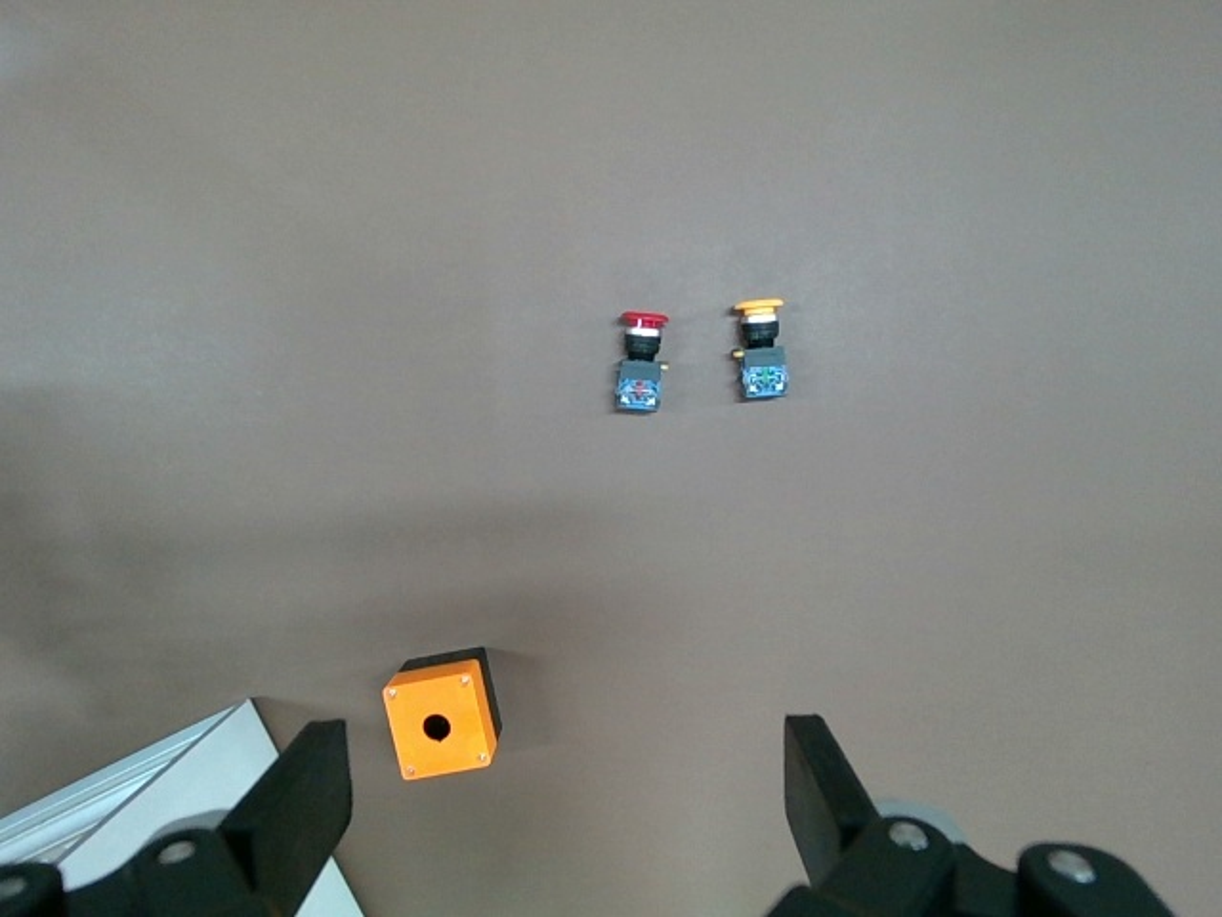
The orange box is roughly 3.2 inches across.
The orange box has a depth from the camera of 22.5 inches.
